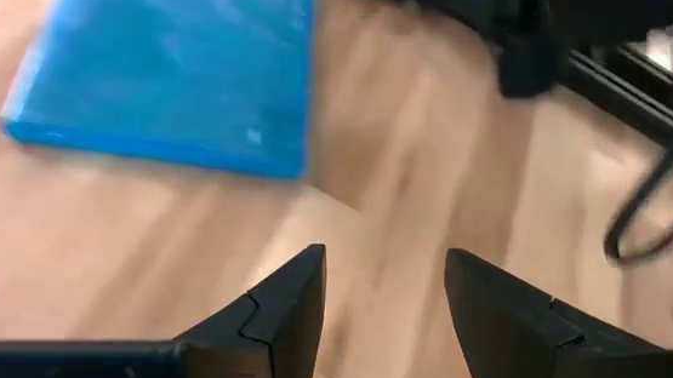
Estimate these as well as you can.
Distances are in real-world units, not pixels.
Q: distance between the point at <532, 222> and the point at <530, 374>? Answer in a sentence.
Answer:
It's about 21.5cm.
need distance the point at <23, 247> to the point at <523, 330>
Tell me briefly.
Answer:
Looks like 19.6cm.
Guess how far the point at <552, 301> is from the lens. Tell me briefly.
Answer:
7.1cm or so.
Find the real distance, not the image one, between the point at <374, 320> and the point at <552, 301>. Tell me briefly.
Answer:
Roughly 13.7cm in a straight line.
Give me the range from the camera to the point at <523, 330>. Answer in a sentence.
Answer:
It's roughly 6.6cm from the lens.
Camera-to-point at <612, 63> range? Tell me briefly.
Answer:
Somewhere near 33.7cm.
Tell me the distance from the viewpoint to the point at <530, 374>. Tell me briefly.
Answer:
6.4cm, roughly.
